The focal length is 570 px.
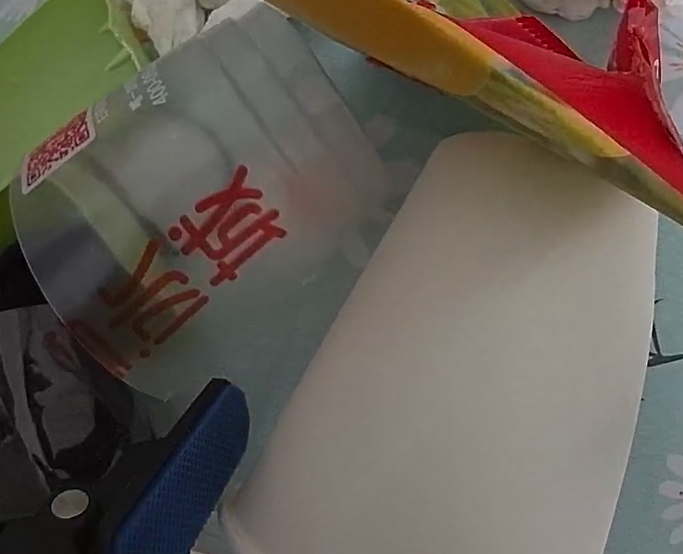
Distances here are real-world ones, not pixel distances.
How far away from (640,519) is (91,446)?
5.25 inches

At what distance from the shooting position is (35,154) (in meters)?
0.11

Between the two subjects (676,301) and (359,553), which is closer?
(359,553)

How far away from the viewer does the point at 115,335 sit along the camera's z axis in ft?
0.35

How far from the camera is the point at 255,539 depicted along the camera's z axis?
94 mm

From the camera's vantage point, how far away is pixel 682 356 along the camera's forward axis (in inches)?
4.98

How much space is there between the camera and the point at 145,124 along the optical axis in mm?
104

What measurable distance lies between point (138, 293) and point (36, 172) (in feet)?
0.12

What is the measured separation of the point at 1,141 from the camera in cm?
18.5

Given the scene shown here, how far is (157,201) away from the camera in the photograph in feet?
0.34

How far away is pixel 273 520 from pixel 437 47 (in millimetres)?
81

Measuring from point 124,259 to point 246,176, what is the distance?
2.8 centimetres

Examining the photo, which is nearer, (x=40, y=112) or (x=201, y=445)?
(x=201, y=445)

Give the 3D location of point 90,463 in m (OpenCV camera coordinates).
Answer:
(-0.059, 0.042, 0.116)

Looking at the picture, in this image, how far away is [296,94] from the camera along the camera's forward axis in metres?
0.11

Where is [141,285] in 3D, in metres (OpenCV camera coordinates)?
(-0.039, 0.002, 0.105)

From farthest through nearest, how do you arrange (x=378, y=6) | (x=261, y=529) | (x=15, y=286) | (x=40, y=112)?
(x=40, y=112) > (x=15, y=286) > (x=261, y=529) > (x=378, y=6)
